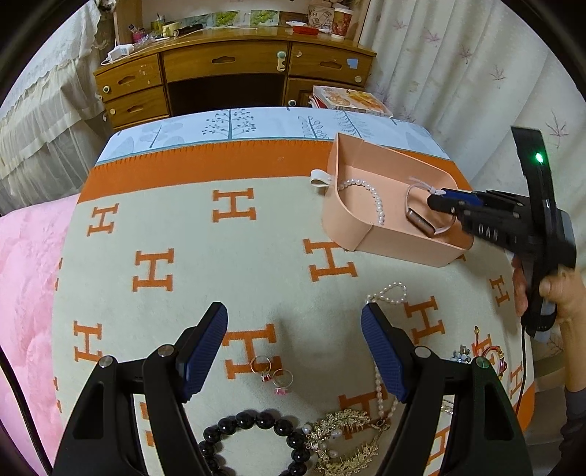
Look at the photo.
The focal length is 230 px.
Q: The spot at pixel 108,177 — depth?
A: 9.1in
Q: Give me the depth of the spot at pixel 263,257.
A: 8.1in
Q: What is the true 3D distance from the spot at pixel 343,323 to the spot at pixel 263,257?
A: 3.7in
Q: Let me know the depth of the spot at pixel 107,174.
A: 9.2in
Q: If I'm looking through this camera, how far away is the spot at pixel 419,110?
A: 21.2in
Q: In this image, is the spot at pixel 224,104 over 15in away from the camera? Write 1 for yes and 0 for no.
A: 1
